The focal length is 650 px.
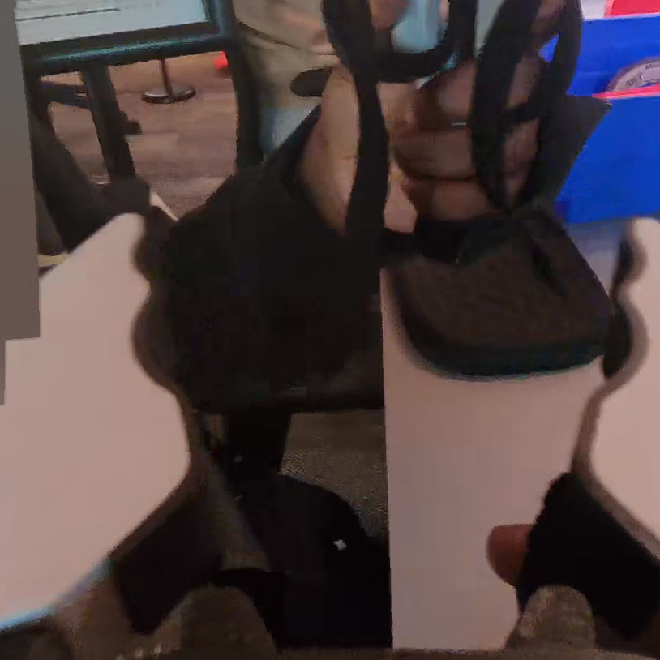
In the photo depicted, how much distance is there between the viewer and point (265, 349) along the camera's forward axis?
358 millimetres

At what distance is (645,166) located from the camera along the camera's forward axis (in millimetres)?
447

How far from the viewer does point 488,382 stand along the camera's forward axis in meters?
0.361

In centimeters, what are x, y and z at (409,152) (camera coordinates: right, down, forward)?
(2.7, -6.0, 21.0)

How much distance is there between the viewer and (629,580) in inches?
2.71

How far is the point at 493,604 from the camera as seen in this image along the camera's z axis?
0.266 metres

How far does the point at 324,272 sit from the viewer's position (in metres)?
0.315

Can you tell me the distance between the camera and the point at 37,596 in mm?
67

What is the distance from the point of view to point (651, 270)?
102 mm

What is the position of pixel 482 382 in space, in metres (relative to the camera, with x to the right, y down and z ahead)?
(0.087, 0.026, 0.361)

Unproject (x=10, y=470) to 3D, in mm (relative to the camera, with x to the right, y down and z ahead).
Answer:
(-35, 15, 78)

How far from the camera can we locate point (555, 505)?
11.33 inches
